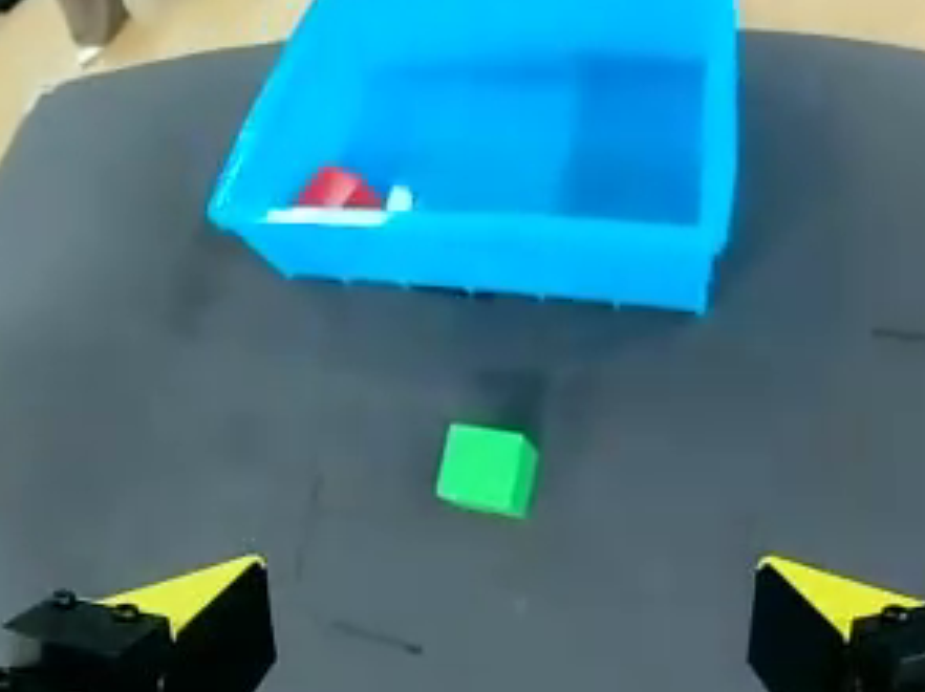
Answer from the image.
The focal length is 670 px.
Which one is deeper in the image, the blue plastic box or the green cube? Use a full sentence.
For the green cube versus the blue plastic box, the deeper object is the blue plastic box.

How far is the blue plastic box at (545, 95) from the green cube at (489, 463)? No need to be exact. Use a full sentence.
The green cube at (489, 463) lies at a distance from the blue plastic box at (545, 95) of about 8in.

